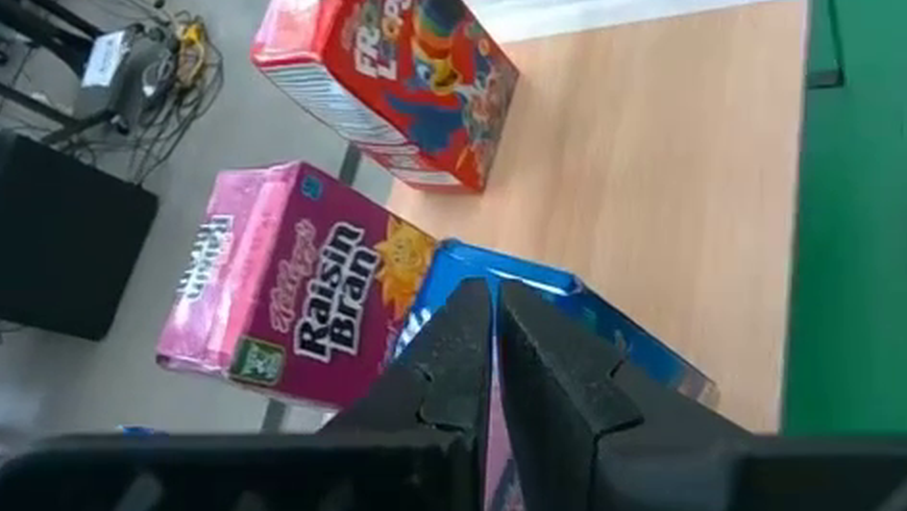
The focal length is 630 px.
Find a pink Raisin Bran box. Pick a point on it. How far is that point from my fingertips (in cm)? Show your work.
Where the fingertips would meet: pixel (493, 304), depth: about 11.0 cm
Pink Raisin Bran box: pixel (302, 291), depth: about 19.8 cm
Forward = object depth - fingertip depth = 19.8 - 11.0 = 8.8 cm
Right of the fingertips: about -5.2 cm
Down from the fingertips: about 1.1 cm
Total distance = sqrt(forward^2 + right^2 + down^2) = sqrt(8.8^2 + (-5.2)^2 + 1.1^2) = 10.3 cm
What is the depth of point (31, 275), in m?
2.008
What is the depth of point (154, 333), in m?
2.032
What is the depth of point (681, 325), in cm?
22.9
